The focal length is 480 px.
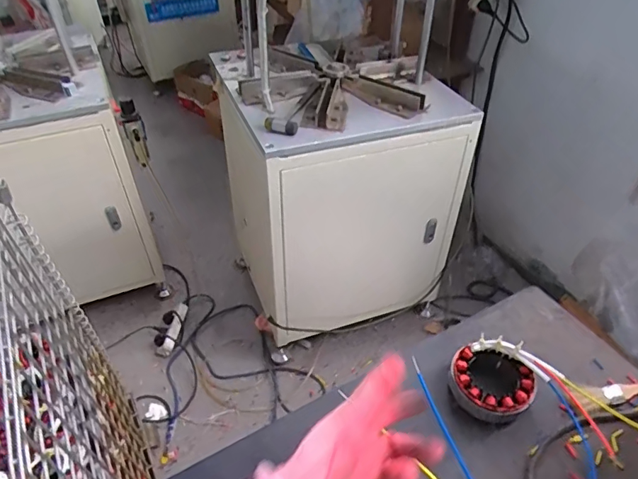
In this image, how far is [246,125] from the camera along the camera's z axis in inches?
44.40

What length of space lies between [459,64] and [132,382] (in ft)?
4.996

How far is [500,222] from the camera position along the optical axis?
178.9cm

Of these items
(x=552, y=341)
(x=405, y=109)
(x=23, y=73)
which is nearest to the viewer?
(x=552, y=341)

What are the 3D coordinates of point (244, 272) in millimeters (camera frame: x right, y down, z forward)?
(-270, 120, 1744)

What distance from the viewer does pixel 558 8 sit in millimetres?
1455

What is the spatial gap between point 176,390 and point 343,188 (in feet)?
2.573

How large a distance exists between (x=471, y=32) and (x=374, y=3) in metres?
0.394

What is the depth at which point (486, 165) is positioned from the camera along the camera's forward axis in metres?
1.782

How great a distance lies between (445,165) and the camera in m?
1.210

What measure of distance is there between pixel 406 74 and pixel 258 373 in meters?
0.958

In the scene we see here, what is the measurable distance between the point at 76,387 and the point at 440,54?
1313mm

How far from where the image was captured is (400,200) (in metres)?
1.253

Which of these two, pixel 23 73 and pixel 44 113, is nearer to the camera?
pixel 44 113

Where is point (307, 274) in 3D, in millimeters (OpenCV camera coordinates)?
(-31, 96, 1315)

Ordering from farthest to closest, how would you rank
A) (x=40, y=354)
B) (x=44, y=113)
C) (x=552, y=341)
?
(x=44, y=113) → (x=40, y=354) → (x=552, y=341)

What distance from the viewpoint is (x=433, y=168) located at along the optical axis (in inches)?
47.50

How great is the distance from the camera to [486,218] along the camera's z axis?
71.10 inches

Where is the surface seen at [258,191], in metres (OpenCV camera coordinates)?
(-0.170, -0.135, 1.362)

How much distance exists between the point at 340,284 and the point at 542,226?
83.6 centimetres

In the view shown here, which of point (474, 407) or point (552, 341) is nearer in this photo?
point (474, 407)

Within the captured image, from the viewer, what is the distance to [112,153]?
1393mm

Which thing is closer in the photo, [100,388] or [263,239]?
[100,388]
